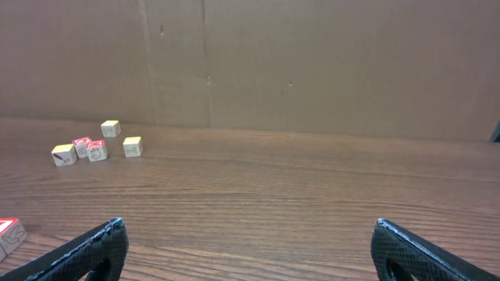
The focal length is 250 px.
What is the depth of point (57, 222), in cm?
34.6
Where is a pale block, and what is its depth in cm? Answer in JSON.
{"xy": [96, 147], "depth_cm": 48.2}
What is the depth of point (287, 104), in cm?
59.9
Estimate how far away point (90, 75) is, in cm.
63.7
